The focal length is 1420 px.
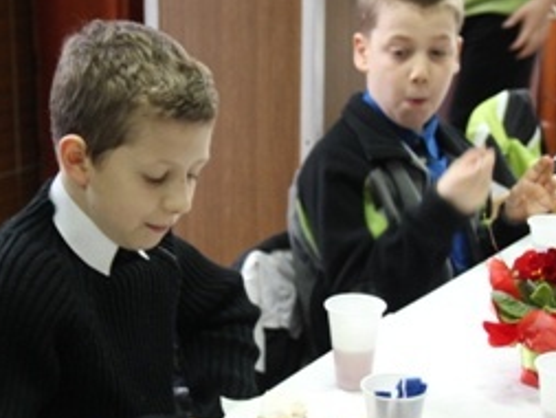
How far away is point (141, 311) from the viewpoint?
81.6 inches

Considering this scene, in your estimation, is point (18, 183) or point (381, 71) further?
point (18, 183)

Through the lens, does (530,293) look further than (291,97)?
No

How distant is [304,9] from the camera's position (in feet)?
12.2

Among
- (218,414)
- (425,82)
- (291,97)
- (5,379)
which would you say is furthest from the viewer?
(291,97)

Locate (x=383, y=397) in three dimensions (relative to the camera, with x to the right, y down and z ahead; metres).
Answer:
(0.13, 0.23, 1.73)

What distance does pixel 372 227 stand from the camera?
2759 mm

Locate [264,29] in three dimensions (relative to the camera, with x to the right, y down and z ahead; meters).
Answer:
(-0.04, -0.48, 3.78)

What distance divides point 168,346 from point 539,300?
0.56 meters

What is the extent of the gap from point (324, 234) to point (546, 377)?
971 mm

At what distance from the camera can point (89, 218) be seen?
1964 millimetres

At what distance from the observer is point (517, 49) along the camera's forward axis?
4747 mm

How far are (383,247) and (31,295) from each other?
939 mm

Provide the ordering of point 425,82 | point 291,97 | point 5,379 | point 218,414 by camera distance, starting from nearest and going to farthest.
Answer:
point 5,379 < point 218,414 < point 425,82 < point 291,97

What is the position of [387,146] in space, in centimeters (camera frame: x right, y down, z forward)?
(21, -12, 277)

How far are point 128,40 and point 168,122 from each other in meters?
0.14

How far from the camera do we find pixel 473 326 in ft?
7.59

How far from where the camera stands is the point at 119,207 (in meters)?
1.96

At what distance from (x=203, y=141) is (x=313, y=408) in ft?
1.33

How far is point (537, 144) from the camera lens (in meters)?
3.29

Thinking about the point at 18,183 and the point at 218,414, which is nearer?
the point at 218,414

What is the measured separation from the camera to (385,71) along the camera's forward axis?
286 centimetres

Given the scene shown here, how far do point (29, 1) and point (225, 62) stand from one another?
0.66 metres
